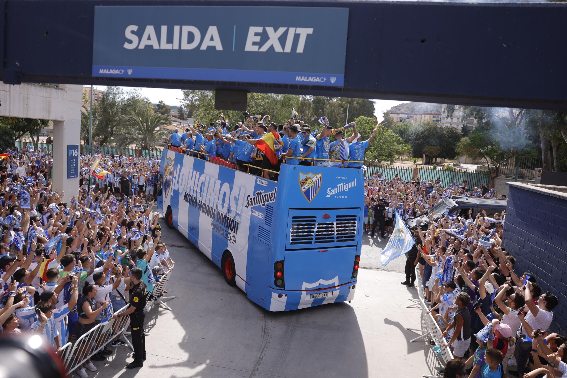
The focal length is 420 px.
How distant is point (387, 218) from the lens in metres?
19.2

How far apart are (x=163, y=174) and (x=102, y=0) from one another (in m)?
12.4

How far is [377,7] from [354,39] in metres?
0.45

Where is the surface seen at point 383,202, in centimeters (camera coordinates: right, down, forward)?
(448, 60, 1873)

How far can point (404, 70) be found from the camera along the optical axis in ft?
17.0

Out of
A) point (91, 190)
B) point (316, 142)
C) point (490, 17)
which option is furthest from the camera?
point (91, 190)

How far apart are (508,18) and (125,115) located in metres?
45.7

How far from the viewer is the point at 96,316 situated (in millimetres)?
6391

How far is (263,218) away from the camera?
9.23m

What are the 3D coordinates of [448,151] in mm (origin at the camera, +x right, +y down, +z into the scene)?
(22940, -5278, 58125)

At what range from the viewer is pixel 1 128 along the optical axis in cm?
2475

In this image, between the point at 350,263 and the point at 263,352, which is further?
the point at 350,263

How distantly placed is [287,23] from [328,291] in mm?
6136

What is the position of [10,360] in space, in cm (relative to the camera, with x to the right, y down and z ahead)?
(-84, 53, 129)

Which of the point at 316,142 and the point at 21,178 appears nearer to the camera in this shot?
the point at 316,142

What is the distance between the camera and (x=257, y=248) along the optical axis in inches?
370

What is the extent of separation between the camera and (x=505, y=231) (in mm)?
10602

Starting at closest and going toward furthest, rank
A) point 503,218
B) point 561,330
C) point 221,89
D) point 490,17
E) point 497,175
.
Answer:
point 490,17
point 221,89
point 561,330
point 503,218
point 497,175

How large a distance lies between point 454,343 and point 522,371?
3.35 feet

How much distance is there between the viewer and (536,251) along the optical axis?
8.66m

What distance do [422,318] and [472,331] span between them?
1.85 m

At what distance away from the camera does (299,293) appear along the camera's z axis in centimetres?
910

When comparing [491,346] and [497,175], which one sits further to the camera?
[497,175]
